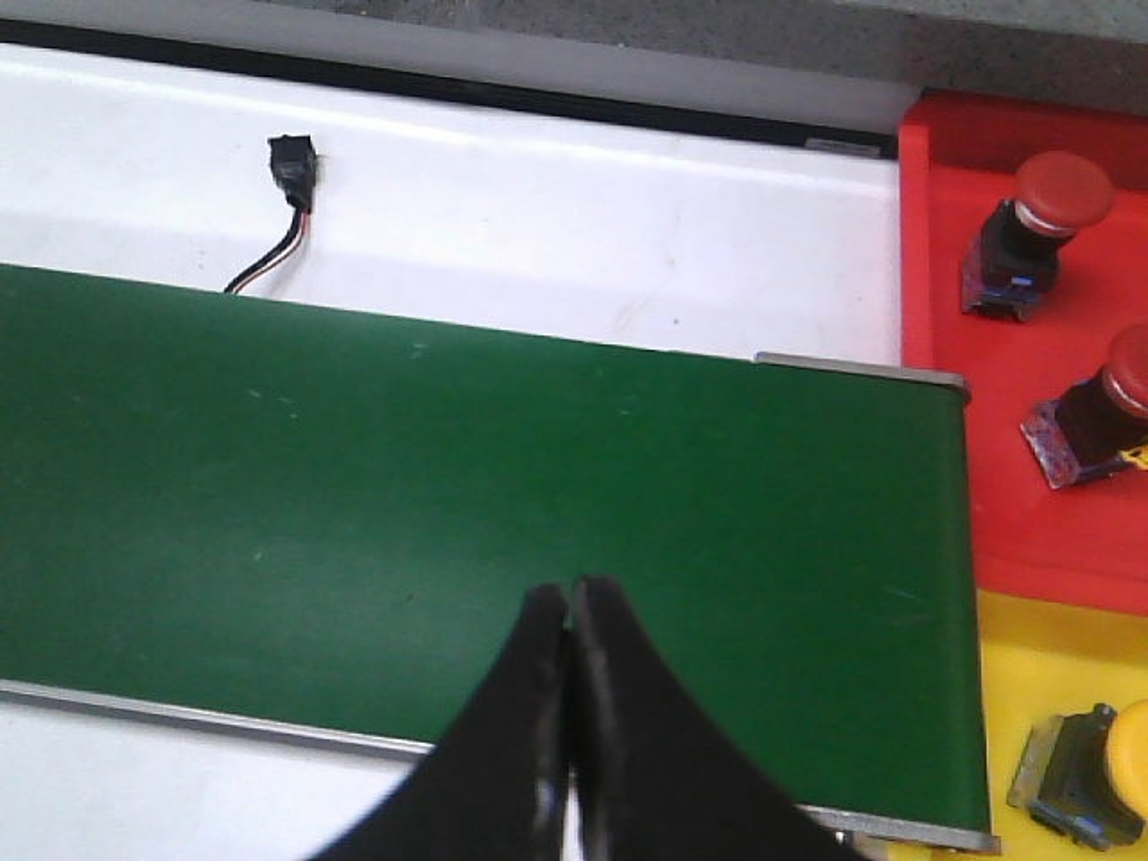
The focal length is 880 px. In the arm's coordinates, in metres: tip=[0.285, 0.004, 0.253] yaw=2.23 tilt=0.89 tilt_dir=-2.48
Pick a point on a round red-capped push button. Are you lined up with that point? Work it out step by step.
Round red-capped push button: at (1062, 187)
Spot straight below the gripper: (592, 809)
Error right in the image ≈ 0.192 m
Error up in the image ≈ 0.222 m
Image right, in the arm's axes = (cos(yaw), sin(yaw)) = (cos(2.23), sin(2.23)) = (-0.612, 0.790)
Image up, in the arm's axes = (-sin(yaw), cos(yaw)) = (-0.790, -0.612)
Move = error right × image right + error up × image up = 0.192 × (-0.612, 0.790) + 0.222 × (-0.790, -0.612) = (-0.293, 0.016) m
Target = tip + move = (0.285, 0.004) + (-0.293, 0.016) = (-0.008, 0.020) m
Distance to move = √((-0.293)² + 0.016²) = 0.293 m
Lined up (within 0.02 m)? 0.293 ≥ 0.02, so no
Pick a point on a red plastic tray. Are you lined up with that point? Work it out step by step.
Red plastic tray: at (1069, 546)
Spot straight below the gripper: (592, 809)
Error right in the image ≈ 0.197 m
Error up in the image ≈ 0.103 m
Image right, in the arm's axes = (cos(yaw), sin(yaw)) = (cos(2.23), sin(2.23)) = (-0.612, 0.790)
Image up, in the arm's axes = (-sin(yaw), cos(yaw)) = (-0.790, -0.612)
Move = error right × image right + error up × image up = 0.197 × (-0.612, 0.790) + 0.103 × (-0.790, -0.612) = (-0.202, 0.093) m
Target = tip + move = (0.285, 0.004) + (-0.202, 0.093) = (0.083, 0.097) m
Distance to move = √((-0.202)² + 0.093²) = 0.222 m
Lined up (within 0.02 m)? 0.222 ≥ 0.02, so no
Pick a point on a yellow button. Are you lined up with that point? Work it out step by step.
Yellow button: at (1125, 752)
Spot straight below the gripper: (592, 809)
Error right in the image ≈ 0.156 m
Error up in the image ≈ 0.012 m
Image right, in the arm's axes = (cos(yaw), sin(yaw)) = (cos(2.23), sin(2.23)) = (-0.612, 0.790)
Image up, in the arm's axes = (-sin(yaw), cos(yaw)) = (-0.790, -0.612)
Move = error right × image right + error up × image up = 0.156 × (-0.612, 0.790) + 0.012 × (-0.790, -0.612) = (-0.105, 0.116) m
Target = tip + move = (0.285, 0.004) + (-0.105, 0.116) = (0.180, 0.120) m
Distance to move = √((-0.105)² + 0.116²) = 0.156 m
Lined up (within 0.02 m)? 0.156 ≥ 0.02, so no
